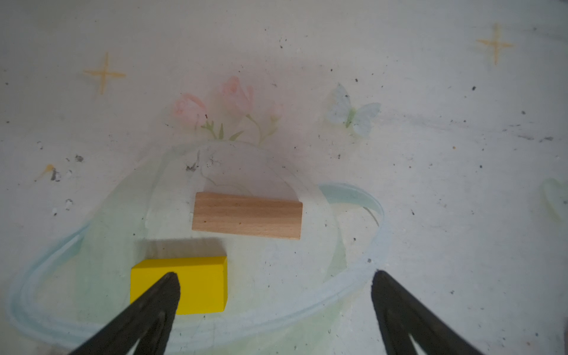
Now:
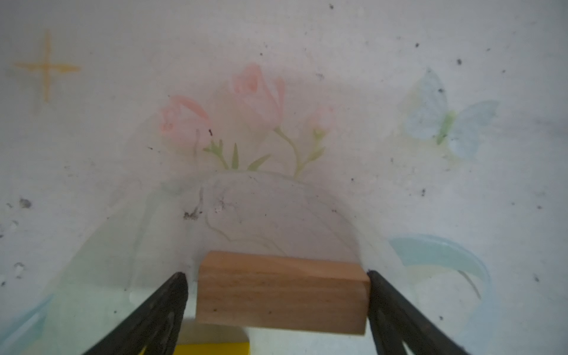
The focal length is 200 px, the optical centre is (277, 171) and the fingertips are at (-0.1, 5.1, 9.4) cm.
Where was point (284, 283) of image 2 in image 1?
[249, 204]
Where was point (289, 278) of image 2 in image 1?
[252, 201]
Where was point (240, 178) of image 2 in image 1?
[224, 145]
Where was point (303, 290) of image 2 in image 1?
[261, 208]
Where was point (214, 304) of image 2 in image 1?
[205, 217]
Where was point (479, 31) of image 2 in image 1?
[367, 63]
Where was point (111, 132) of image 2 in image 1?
[142, 114]
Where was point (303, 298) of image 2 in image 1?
[261, 213]
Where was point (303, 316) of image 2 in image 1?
[261, 225]
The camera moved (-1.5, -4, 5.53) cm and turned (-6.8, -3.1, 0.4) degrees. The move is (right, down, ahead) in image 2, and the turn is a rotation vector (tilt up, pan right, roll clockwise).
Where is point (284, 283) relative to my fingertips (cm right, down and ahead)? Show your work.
In image 1: (249, 204)
Lens distortion: small
Corrected for the turn = (249, 204) rotated by (6.8, 3.1, -0.4) degrees = (260, 180)
Parallax in y = 180 - 283 = -103 px
Pixels from centre = 180 - 171 = 9 px
Depth = (focal length · move down - pixels from centre · move ahead) / parallax = (200 · (-4) - 9 · 5.53) / (-103) = (-800 - 49.77) / (-103) = -849.77 / (-103) = 8.3 cm
Right of the camera ≈ 0.3 cm
Down from the camera ≈ 4.4 cm
Offset = (right, down, depth) - fingertips = (0.3, 4.4, 8.3) - (-0.1, 5.1, 9.4) = (0.4, -0.7, -1.1) cm
If I closed now, would that point be between the fingertips? maybe
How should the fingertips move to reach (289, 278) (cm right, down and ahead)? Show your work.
In image 1: (252, 201)
Lens distortion: small
Corrected for the turn = (252, 201) rotated by (6.8, 3.1, -0.4) degrees = (263, 177)
Parallax in y = 177 - 278 = -101 px
Pixels from centre = 177 - 171 = 6 px
Depth = (focal length · move down - pixels from centre · move ahead) / parallax = (200 · (-4) - 6 · 5.53) / (-101) = (-800 - 33.18) / (-101) = -833.18 / (-101) = 8.2 cm
Right of the camera ≈ 0.5 cm
Down from the camera ≈ 4.2 cm
Offset = (right, down, depth) - fingertips = (0.5, 4.2, 8.2) - (-0.1, 5.1, 9.4) = (0.6, -0.9, -1.2) cm
If I closed now, would that point be between the fingertips? maybe
